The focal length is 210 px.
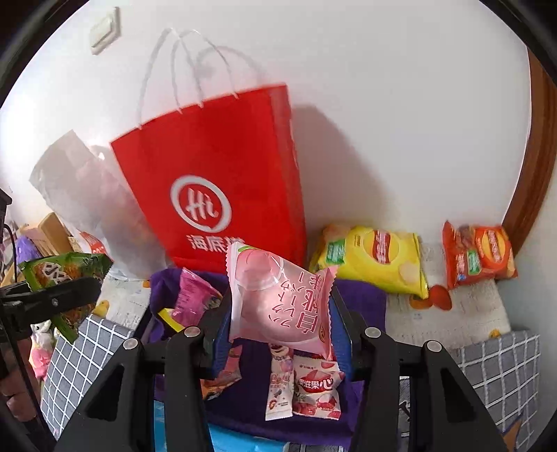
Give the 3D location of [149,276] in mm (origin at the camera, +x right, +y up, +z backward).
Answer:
(-260, -80, -357)

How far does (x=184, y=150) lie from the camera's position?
19.6 centimetres

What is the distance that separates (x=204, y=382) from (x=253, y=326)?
146mm

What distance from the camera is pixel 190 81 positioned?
23.3 centimetres

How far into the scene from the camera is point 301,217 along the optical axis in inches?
13.02

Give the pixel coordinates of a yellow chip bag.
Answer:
(379, 265)

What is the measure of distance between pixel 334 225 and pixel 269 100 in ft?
0.794

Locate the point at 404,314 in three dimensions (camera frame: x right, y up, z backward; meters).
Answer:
(0.174, -0.112, -0.258)

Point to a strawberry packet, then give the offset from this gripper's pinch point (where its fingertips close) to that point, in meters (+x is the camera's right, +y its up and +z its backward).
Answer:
(319, 392), offset (0.038, -0.128, -0.050)

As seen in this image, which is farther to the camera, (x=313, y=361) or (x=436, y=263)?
(x=436, y=263)

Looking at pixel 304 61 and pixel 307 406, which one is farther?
pixel 304 61

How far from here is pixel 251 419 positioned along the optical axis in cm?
16.7

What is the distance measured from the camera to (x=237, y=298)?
97mm

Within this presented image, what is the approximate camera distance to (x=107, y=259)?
127 mm

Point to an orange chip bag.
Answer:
(479, 256)

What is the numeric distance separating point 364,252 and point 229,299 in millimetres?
251

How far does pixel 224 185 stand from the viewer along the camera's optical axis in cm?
22.0

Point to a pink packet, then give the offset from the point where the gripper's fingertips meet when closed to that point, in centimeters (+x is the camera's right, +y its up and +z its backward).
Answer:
(279, 296), offset (-0.2, 0.9, 3.3)

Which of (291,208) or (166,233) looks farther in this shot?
(166,233)

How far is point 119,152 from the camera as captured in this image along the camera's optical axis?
204 millimetres

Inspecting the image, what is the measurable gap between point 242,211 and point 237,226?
0.082 ft
